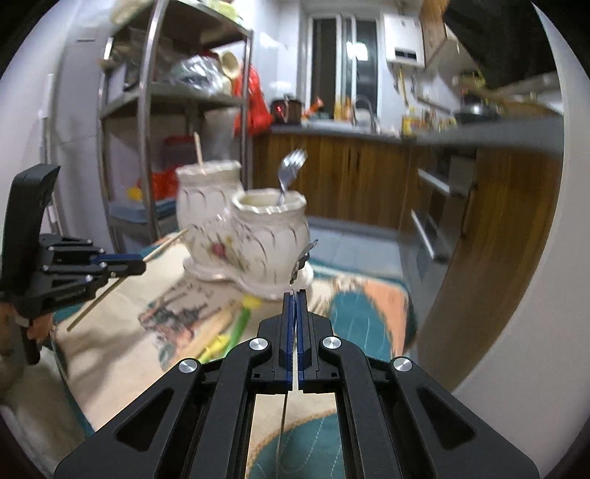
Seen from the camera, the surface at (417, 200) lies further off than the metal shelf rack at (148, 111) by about 63.1 cm.
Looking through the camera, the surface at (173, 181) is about 70.7 cm away.
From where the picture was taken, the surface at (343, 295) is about 28.2 cm away.
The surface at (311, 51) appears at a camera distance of 172.8 cm.
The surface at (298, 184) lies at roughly 169.6 cm from the camera.
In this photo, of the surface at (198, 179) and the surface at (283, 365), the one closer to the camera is the surface at (283, 365).
